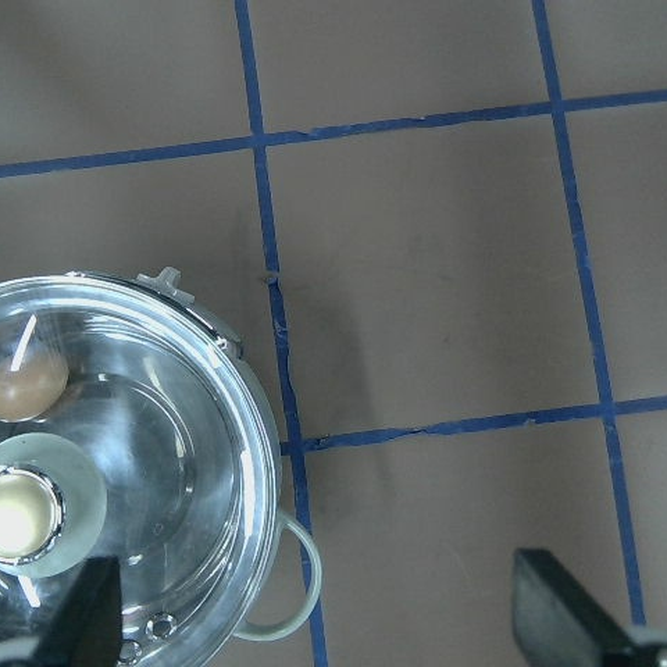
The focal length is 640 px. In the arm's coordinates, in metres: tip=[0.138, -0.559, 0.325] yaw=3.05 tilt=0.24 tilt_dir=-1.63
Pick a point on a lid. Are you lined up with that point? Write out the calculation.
Lid: pixel (61, 420)
Going straight down, the gripper lands at: (287, 474)
Offset right in the picture ≈ -0.152 m
Offset up in the picture ≈ 0.042 m
Picture right, in the arm's axes = (cos(yaw), sin(yaw)) = (cos(3.05), sin(3.05)) = (-0.996, 0.091)
Picture up, in the arm's axes = (-sin(yaw), cos(yaw)) = (-0.091, -0.996)
Move = offset right × picture right + offset up × picture up = -0.152 × (-0.996, 0.091) + 0.042 × (-0.091, -0.996) = (0.148, -0.056) m
Target = tip + move = (0.138, -0.559) + (0.148, -0.056) = (0.286, -0.615) m
Length of the move = √(0.148² + (-0.056)²) = 0.158 m
Lined up (within 0.02 m)? 0.158 ≥ 0.02, so no
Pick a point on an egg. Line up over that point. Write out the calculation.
Egg: pixel (25, 385)
Going straight down, the gripper lands at: (287, 474)
Offset right in the picture ≈ -0.167 m
Offset up in the picture ≈ 0.064 m
Picture right, in the arm's axes = (cos(yaw), sin(yaw)) = (cos(3.05), sin(3.05)) = (-0.996, 0.091)
Picture up, in the arm's axes = (-sin(yaw), cos(yaw)) = (-0.091, -0.996)
Move = offset right × picture right + offset up × picture up = -0.167 × (-0.996, 0.091) + 0.064 × (-0.091, -0.996) = (0.161, -0.079) m
Target = tip + move = (0.138, -0.559) + (0.161, -0.079) = (0.299, -0.638) m
Length of the move = √(0.161² + (-0.079)²) = 0.179 m
Lined up before the move (within 0.02 m)? 0.179 ≥ 0.02, so no
